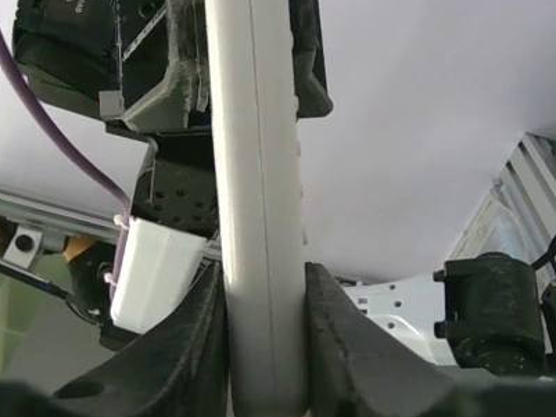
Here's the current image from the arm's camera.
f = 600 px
(1) Quick one: depth of the surface at [343, 384]? A rough figure will do. Spell it out.
Solution: Eight centimetres
(2) Is the remote control at [250, 139] further away from the camera than the surface at [534, 306]?
Solution: No
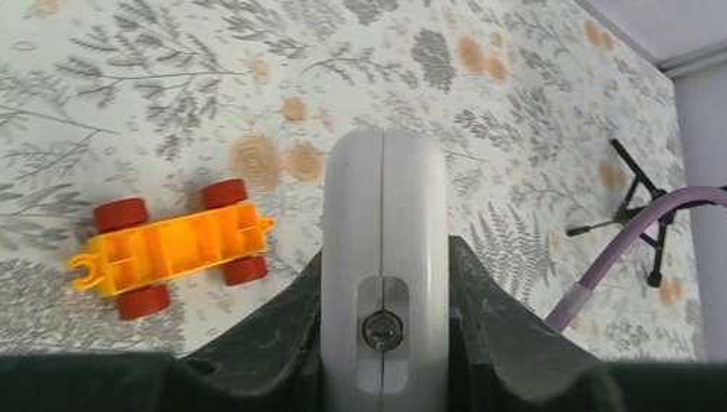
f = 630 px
(3) Quick one: depth of the blocky orange toy car at [170, 252]? A rough figure will do. Spell it out.
Solution: Thirty-six centimetres
(4) Is the surface at [342, 44] further away from the camera than the surface at [50, 119]?
Solution: Yes
